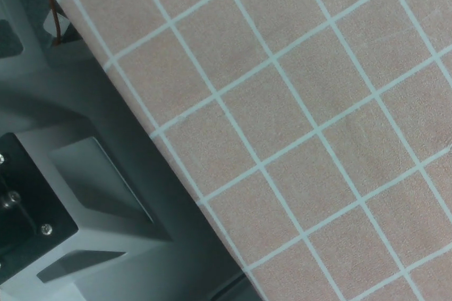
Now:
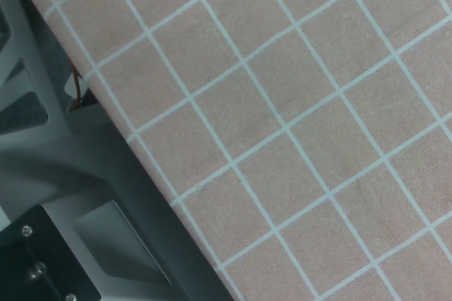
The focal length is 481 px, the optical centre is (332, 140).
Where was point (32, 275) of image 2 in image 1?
[4, 204]
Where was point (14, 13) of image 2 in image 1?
out of view
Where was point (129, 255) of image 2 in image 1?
[110, 192]
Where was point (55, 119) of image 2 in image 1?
[31, 50]
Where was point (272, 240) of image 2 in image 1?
[257, 175]
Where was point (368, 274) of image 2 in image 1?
[354, 212]
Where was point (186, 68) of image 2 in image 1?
out of view
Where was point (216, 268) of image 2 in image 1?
[199, 201]
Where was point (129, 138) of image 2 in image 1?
[106, 65]
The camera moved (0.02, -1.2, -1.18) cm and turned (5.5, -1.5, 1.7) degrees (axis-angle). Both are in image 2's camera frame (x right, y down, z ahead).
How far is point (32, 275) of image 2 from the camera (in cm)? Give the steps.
Match in image 1: (4, 204)
Lens distortion: small
Corrected for the turn = (4, 204) rotated by (-5.5, 1.5, -1.7) degrees = (19, 260)
Shift in y = 260 - 275 = -15 px
Pixels from centre = 260 - 140 = 120 px
Depth = (focal length · move down - pixels from centre · move ahead) / shift = (481 · (-1.2) - 120 · (-1.18)) / (-15) = (-577.2 - (-141.6)) / (-15) = -435.6 / (-15) = 29.0 cm
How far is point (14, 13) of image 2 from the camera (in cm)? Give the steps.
Match in image 1: out of view, so can't triangulate
Depth ≈ 42.4 cm
